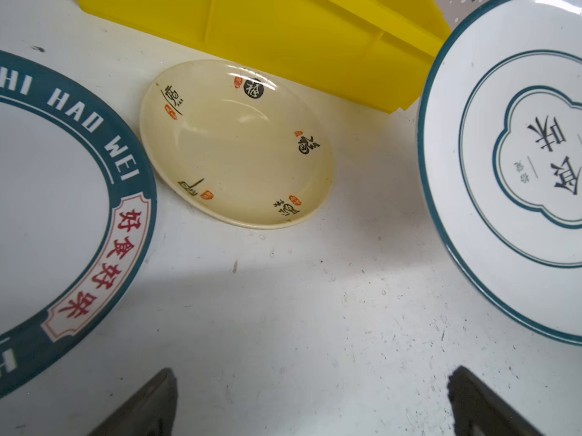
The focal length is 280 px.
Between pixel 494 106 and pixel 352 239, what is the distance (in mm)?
134

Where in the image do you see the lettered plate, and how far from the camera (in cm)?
(2, 195), 15.4 cm

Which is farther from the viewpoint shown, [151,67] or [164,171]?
[151,67]

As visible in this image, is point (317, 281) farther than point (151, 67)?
No

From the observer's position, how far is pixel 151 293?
0.533 feet

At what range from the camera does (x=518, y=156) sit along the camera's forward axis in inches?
5.89

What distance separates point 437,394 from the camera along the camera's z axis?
0.205 metres

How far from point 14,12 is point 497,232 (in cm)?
34.1

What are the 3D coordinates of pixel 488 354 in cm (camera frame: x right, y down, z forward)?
(18.6, 12.0, 24.7)

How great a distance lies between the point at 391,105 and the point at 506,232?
253 mm

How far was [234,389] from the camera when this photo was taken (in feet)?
0.510

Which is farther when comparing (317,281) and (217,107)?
(217,107)

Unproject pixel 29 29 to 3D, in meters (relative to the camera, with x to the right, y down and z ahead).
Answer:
(-0.180, -0.122, 0.209)

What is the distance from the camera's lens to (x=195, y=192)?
19.3cm

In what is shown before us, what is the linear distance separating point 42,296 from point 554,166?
10.83 inches

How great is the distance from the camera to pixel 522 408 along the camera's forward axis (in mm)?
234

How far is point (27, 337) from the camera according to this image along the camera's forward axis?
5.08 inches

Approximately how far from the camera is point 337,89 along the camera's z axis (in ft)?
1.062
